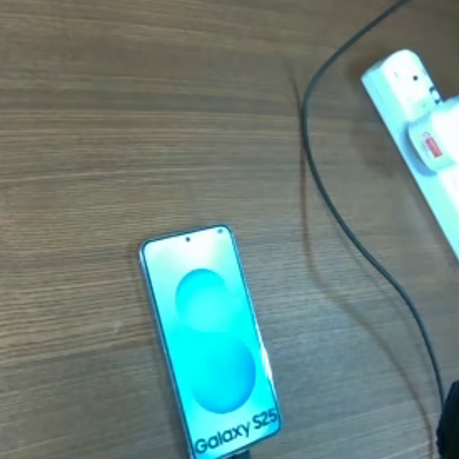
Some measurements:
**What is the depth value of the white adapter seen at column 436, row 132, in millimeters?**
approximately 439 millimeters

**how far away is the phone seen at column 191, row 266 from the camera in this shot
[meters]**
approximately 0.359 meters

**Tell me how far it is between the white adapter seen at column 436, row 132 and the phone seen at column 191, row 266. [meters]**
approximately 0.239 meters

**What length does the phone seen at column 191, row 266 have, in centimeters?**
approximately 14.5 centimeters

